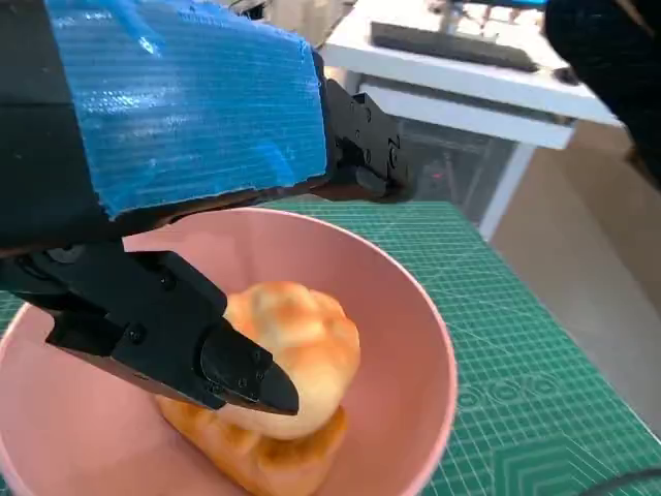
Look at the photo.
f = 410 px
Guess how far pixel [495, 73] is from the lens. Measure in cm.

90.8 cm.

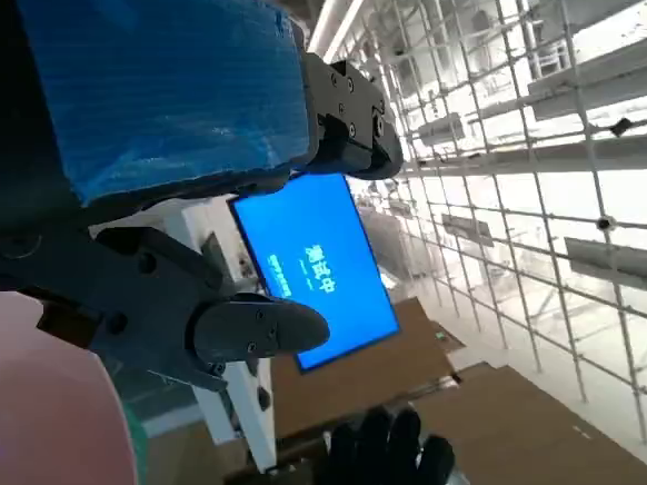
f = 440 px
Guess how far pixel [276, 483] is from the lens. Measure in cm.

277.2 cm.

